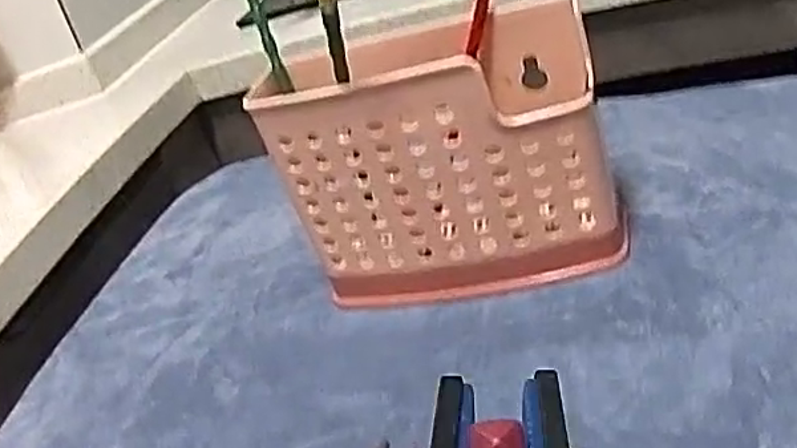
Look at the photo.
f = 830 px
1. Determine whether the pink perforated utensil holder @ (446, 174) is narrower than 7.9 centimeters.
nope
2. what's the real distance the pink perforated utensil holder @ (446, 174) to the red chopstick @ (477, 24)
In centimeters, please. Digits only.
8.4
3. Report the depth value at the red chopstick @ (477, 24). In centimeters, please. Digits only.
44.4
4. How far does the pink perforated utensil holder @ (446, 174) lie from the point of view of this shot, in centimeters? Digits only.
44.0
